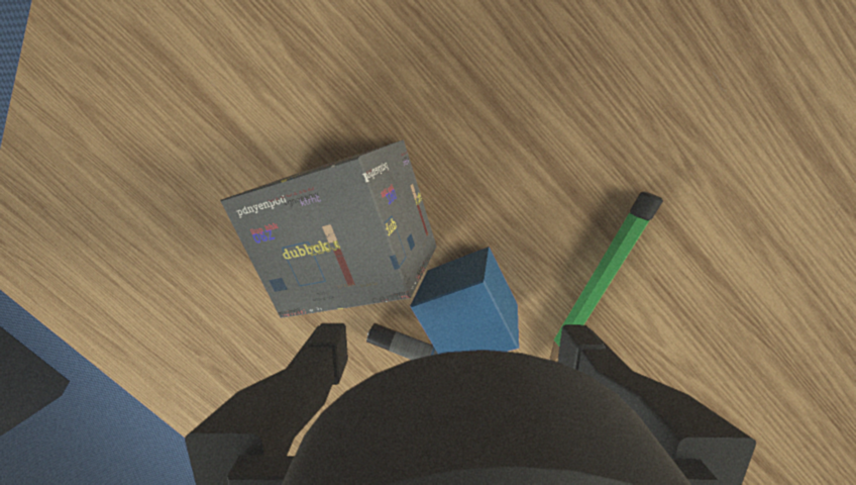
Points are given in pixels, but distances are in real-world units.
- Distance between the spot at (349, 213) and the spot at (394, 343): 12 centimetres
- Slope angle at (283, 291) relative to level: 0 degrees
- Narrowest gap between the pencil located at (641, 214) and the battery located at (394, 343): 7 centimetres
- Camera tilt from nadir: 26 degrees
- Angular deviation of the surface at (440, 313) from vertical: 90 degrees
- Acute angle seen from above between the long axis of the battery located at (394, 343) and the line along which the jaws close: 16 degrees
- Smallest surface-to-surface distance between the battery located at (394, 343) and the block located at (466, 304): 2 centimetres
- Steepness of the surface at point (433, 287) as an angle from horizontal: 90 degrees
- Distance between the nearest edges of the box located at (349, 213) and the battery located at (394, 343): 4 centimetres
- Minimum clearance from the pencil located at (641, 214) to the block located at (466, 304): 3 centimetres
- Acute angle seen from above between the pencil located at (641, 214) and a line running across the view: 74 degrees
